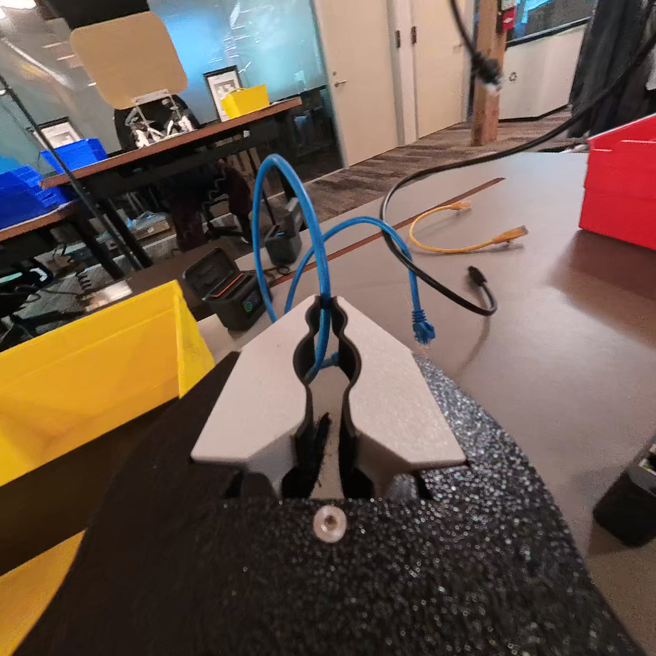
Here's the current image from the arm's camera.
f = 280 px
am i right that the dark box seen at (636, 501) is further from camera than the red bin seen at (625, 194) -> no
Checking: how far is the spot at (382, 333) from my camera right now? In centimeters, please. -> 10.5 cm
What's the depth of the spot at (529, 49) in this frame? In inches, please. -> 124.0 in
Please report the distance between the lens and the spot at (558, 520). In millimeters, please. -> 54 mm
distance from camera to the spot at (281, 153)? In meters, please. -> 1.779 m
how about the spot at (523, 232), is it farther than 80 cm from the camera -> no
